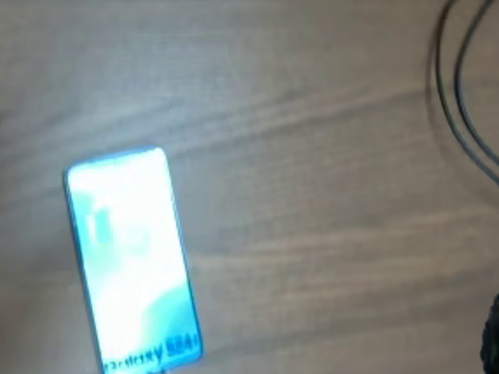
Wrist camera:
Q1. What depth does the camera see the phone near (117, 186) at? Roughly is fine.
A1. ~17 inches

Q2. How wide is the phone near (117, 186) from the gripper's point of view? Roughly is fine.
A2. ~3 inches

Q3. What is the true length of the phone near (117, 186), not its size in pixels? Roughly is fine.
A3. ~6 inches

